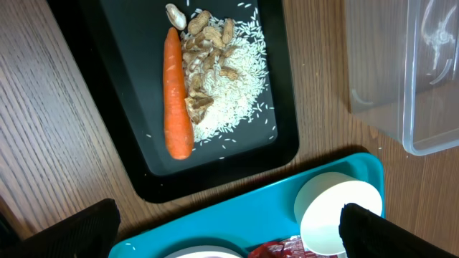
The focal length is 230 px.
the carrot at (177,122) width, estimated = 2.3 cm
